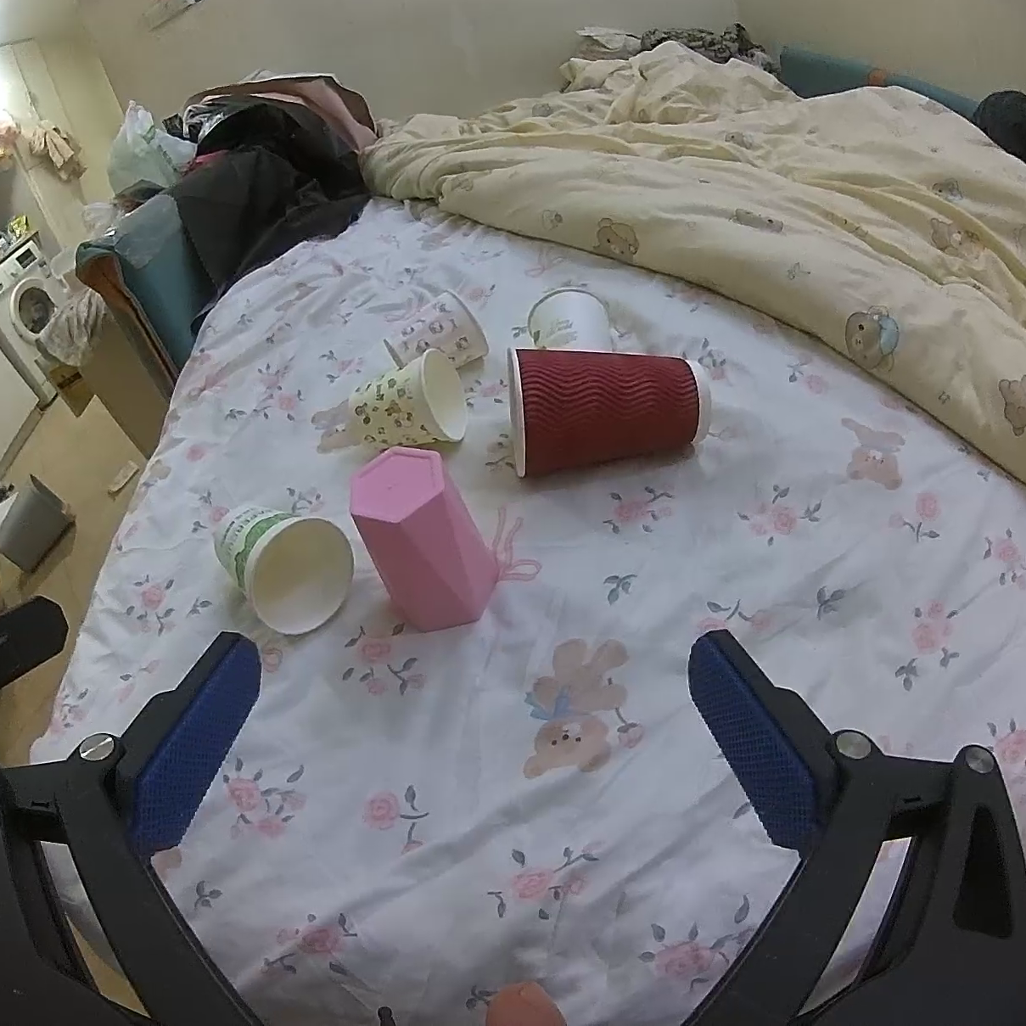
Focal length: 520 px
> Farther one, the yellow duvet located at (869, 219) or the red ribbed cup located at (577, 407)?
The yellow duvet sits farther back.
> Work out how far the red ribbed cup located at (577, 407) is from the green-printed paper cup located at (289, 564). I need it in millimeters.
Straight line: 192 mm.
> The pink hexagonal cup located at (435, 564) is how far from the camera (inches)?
Close to 10.1 in.
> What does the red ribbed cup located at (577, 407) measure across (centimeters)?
Approximately 6.9 cm.
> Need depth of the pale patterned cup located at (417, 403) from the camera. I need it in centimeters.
I'd estimate 35.1 cm.
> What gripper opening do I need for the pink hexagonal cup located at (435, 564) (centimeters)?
About 5.5 cm across.
